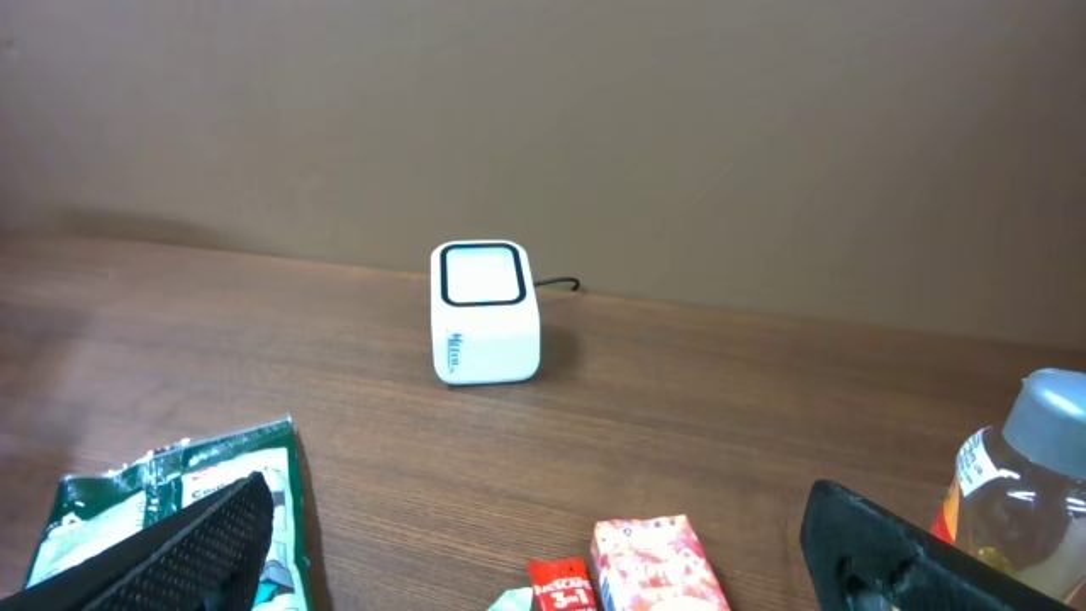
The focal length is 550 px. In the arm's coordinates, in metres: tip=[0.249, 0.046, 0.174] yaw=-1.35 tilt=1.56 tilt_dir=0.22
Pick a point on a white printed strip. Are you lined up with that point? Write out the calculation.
White printed strip: pixel (978, 472)
Going straight down, the gripper lands: below the image
Offset right in the image ≈ 0.161 m
Offset up in the image ≈ 0.082 m
Image right, in the arm's axes = (cos(yaw), sin(yaw)) = (cos(-1.35), sin(-1.35)) = (0.219, -0.976)
Image up, in the arm's axes = (-sin(yaw), cos(yaw)) = (0.976, 0.219)
Move = offset right × image right + offset up × image up = 0.161 × (0.219, -0.976) + 0.082 × (0.976, 0.219) = (0.115, -0.139) m
Goal = tip + move = (0.249, 0.046) + (0.115, -0.139) = (0.364, -0.093) m
Distance to move = √(0.115² + (-0.139)²) = 0.180 m
Lined up (within 0.02 m)? 0.180 ≥ 0.02, so no
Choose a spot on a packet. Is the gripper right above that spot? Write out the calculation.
Packet: pixel (654, 571)
Going straight down, the gripper lands: below the image
Offset right in the image ≈ 0.063 m
Offset up in the image ≈ 0.119 m
Image right, in the arm's axes = (cos(yaw), sin(yaw)) = (cos(-1.35), sin(-1.35)) = (0.219, -0.976)
Image up, in the arm's axes = (-sin(yaw), cos(yaw)) = (0.976, 0.219)
Move = offset right × image right + offset up × image up = 0.063 × (0.219, -0.976) + 0.119 × (0.976, 0.219) = (0.130, -0.035) m
Goal = tip + move = (0.249, 0.046) + (0.130, -0.035) = (0.379, 0.011) m
Distance to move = √(0.130² + (-0.035)²) = 0.135 m
Lined up (within 0.02 m)? 0.135 ≥ 0.02, so no
